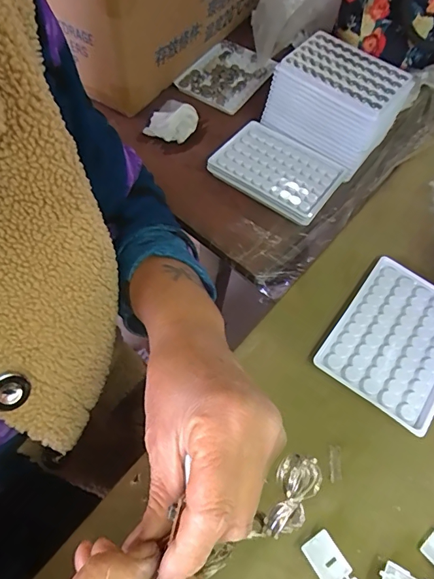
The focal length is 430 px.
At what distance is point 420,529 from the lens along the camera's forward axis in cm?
28.4

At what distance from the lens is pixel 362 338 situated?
344 millimetres

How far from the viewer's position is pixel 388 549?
0.909ft

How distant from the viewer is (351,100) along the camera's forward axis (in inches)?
17.03

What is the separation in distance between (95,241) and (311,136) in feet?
1.035

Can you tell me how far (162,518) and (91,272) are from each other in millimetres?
146

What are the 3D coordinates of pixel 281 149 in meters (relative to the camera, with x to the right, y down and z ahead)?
(0.073, -0.159, 0.483)

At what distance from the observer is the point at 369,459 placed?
304mm

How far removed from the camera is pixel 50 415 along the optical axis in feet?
0.911

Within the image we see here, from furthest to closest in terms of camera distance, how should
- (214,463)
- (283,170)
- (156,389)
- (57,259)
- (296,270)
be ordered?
1. (283,170)
2. (296,270)
3. (57,259)
4. (156,389)
5. (214,463)

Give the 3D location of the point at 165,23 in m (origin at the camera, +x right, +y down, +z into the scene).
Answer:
(-0.056, -0.286, 0.458)

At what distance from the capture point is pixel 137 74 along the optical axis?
0.470 meters

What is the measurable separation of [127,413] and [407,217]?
343 mm

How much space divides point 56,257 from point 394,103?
382mm

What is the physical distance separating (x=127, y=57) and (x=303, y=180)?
0.744 feet

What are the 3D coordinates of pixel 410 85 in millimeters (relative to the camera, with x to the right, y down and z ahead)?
(207, -219, 456)

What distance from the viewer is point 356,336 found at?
0.345 metres

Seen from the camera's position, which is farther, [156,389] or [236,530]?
[156,389]

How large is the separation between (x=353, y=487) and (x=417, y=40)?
0.513m

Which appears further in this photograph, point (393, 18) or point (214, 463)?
point (393, 18)

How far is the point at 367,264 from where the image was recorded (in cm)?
39.0

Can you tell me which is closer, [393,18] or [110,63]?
[110,63]

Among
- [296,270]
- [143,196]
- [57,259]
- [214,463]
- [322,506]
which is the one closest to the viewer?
[214,463]
